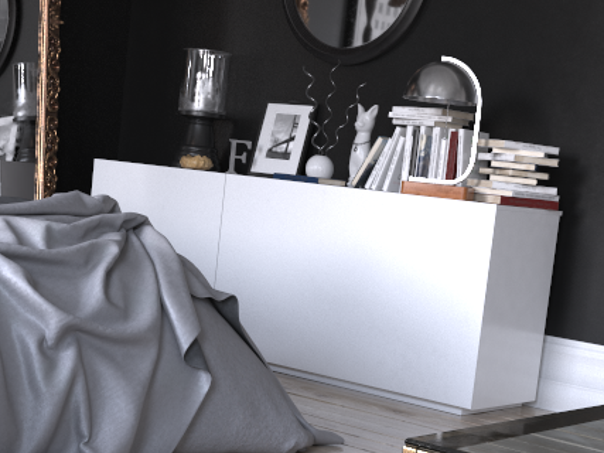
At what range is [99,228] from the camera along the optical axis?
3.95 m

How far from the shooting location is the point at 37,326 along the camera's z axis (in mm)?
3436

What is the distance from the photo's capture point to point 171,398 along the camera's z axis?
3.73 m

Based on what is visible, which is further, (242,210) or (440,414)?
(242,210)

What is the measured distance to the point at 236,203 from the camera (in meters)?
5.92

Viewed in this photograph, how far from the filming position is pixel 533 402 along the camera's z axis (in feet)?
18.3

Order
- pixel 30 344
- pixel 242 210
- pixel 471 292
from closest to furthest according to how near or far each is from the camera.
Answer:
1. pixel 30 344
2. pixel 471 292
3. pixel 242 210

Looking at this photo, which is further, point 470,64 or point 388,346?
point 470,64

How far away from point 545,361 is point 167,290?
7.69 ft

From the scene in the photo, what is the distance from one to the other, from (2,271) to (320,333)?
7.77 feet

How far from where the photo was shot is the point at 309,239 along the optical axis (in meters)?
5.64

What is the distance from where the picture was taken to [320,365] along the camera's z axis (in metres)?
5.57

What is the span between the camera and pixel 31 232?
12.2 ft

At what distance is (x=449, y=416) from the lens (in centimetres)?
511

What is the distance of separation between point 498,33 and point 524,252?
1138 millimetres

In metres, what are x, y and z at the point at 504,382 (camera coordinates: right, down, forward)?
(0.86, 0.66, 5.27)

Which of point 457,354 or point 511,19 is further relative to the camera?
point 511,19

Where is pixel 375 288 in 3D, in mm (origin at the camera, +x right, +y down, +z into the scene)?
(317, 267, 5402)

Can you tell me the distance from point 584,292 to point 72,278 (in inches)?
105

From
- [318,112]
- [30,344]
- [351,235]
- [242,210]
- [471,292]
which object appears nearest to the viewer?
[30,344]

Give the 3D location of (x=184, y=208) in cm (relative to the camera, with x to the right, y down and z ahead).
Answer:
(-57, -8, 612)

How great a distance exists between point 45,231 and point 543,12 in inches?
112

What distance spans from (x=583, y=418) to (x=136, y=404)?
1754 mm
